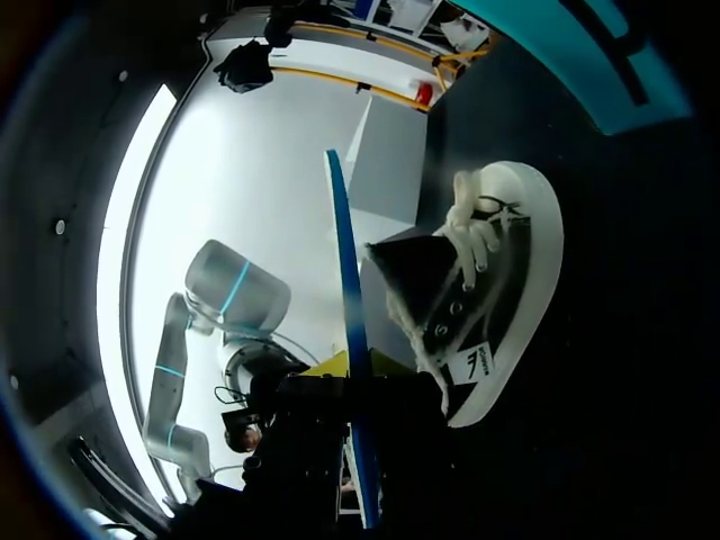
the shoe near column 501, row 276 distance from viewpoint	14.6 centimetres.
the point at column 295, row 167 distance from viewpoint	159.0 centimetres.
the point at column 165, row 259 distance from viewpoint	142.6 centimetres.
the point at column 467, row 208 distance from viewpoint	16.4 centimetres.
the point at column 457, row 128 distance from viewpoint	33.3 centimetres.
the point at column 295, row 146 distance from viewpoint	157.8 centimetres.
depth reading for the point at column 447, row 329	14.9 centimetres.
